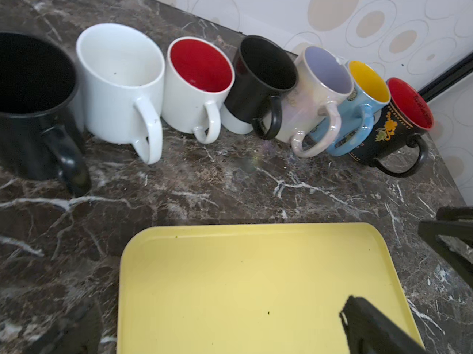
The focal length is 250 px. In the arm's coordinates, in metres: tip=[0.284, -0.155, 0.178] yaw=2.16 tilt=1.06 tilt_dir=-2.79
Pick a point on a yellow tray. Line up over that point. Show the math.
Yellow tray: pixel (255, 251)
Going straight down, the gripper lands at: (150, 327)
Error right in the image ≈ 0.114 m
Error up in the image ≈ 0.075 m
Image right, in the arm's axes = (cos(yaw), sin(yaw)) = (cos(2.16), sin(2.16)) = (-0.556, 0.831)
Image up, in the arm's axes = (-sin(yaw), cos(yaw)) = (-0.831, -0.556)
Move = error right × image right + error up × image up = 0.114 × (-0.556, 0.831) + 0.075 × (-0.831, -0.556) = (-0.126, 0.053) m
Goal = tip + move = (0.284, -0.155) + (-0.126, 0.053) = (0.158, -0.102) m
Distance to move = √((-0.126)² + 0.053²) = 0.137 m
Already lined up (within 0.02 m)? 0.137 ≥ 0.02, so no
